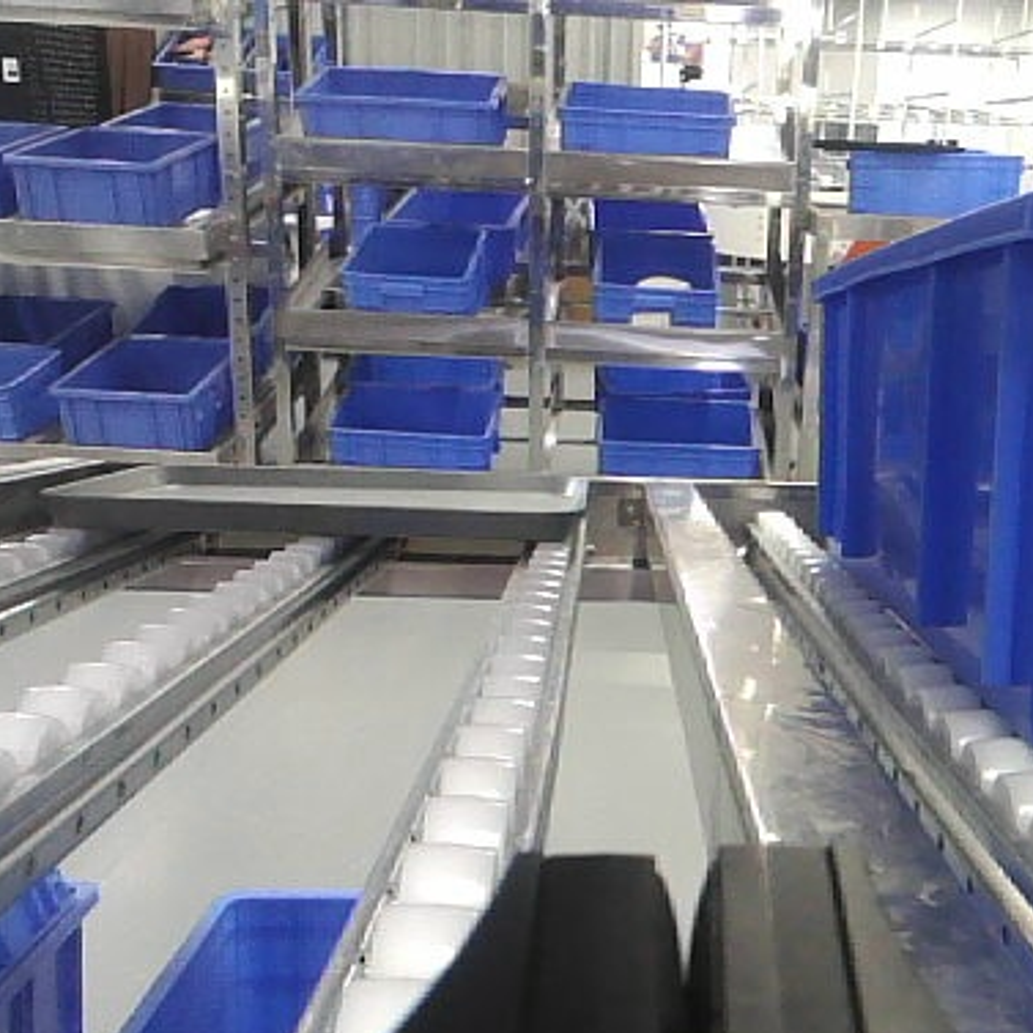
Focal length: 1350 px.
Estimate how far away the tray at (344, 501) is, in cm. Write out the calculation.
True span ≈ 34.1 cm
Edges: (45, 494), (582, 507)
Span in pixels = √((582 − 45)² + (507 − 494)²) = 537 px
Distance from the camera = focal length × true span / span in pixels = 1350 × 34.1 / 537 = 85.7 cm
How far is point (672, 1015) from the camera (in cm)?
9.1
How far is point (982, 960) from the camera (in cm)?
30.6
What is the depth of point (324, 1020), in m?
0.256
